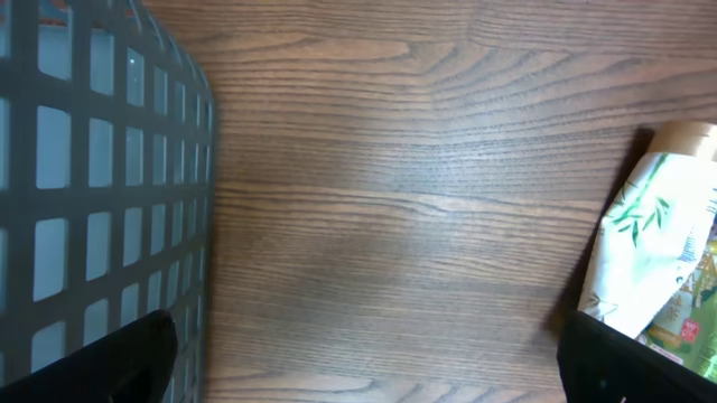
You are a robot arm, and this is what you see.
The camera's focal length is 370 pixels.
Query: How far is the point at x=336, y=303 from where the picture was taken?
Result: about 314 mm
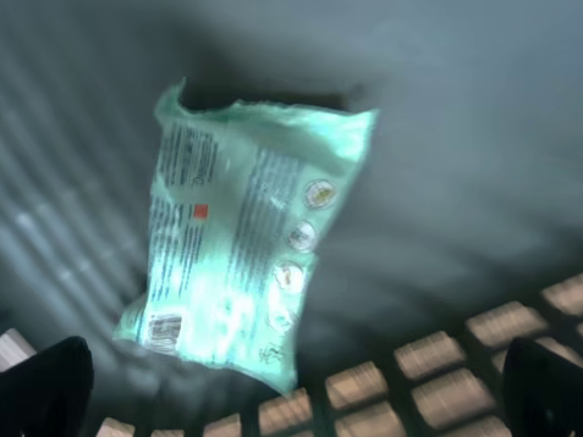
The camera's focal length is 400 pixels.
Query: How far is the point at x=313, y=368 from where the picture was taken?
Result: about 197 mm
